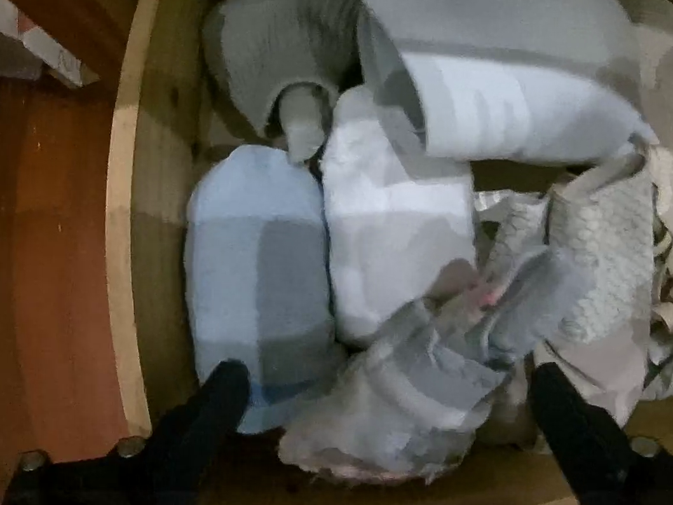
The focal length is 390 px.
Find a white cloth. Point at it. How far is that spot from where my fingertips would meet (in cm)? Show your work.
Where the fingertips would meet: at (386, 353), depth: about 13.1 cm
White cloth: at (398, 208), depth: about 15.0 cm
Ahead = object depth - fingertip depth = 15.0 - 13.1 = 1.9 cm
Right of the fingertips: about 0.5 cm
Down from the fingertips: about -5.1 cm
Total distance = sqrt(ahead^2 + right^2 + down^2) = sqrt(1.9^2 + 0.5^2 + (-5.1)^2) = 5.5 cm
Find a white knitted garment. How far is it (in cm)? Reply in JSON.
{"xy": [600, 217], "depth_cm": 14.7}
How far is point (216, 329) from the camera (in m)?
0.133
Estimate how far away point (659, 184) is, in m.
0.169
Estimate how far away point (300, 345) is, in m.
0.144
